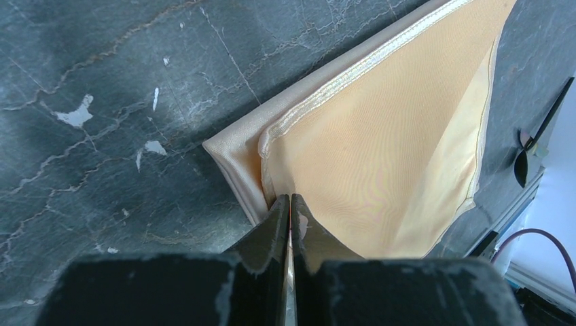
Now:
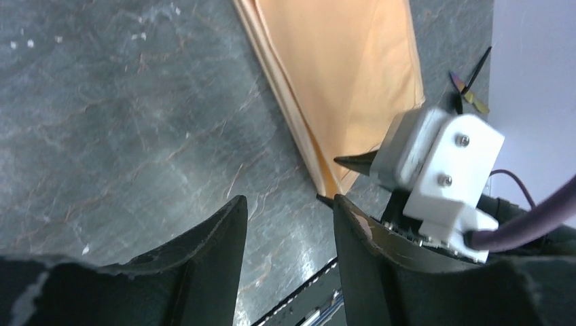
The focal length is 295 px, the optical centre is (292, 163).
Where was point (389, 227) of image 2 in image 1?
moved
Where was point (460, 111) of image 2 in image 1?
[519, 172]
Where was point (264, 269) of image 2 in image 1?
out of view
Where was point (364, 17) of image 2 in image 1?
[432, 114]
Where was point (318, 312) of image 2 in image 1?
out of view
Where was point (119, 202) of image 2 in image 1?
out of view
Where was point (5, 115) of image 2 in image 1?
out of view
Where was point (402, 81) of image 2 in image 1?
[463, 170]
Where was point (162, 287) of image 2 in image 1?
on the gripper
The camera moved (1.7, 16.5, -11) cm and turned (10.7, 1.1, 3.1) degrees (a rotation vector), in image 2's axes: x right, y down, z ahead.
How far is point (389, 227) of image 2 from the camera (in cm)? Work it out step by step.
Same point in image 1: it moved, so can't triangulate
Depth by eye: about 13.1 cm
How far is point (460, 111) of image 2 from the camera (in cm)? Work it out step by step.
Same point in image 1: (519, 172)
Lens distortion: small
Corrected for the turn = (519, 172) rotated by (-10.7, -1.1, -3.1) degrees = (516, 215)
Parallax in y = 215 - 111 = 104 px
Pixels from centre = 215 - 163 = 52 px
Depth = (focal length * move down - pixels from centre * move ahead) / parallax = (295 * 16.5 - 52 * (-11)) / 104 = (4867.5 - (-572)) / 104 = 5439.5 / 104 = 52.3 cm
